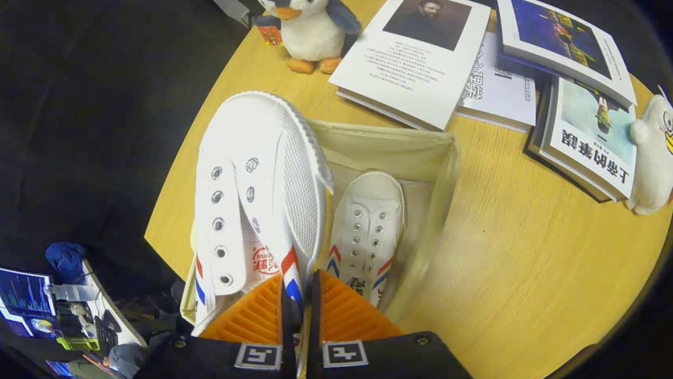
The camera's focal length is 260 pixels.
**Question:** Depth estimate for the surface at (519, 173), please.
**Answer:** ~293 mm

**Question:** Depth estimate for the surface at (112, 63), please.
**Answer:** ~501 mm

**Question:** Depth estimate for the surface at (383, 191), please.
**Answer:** ~315 mm

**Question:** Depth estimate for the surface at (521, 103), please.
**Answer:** ~276 mm

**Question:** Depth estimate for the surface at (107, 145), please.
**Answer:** ~613 mm

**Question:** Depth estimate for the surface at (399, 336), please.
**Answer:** ~74 mm

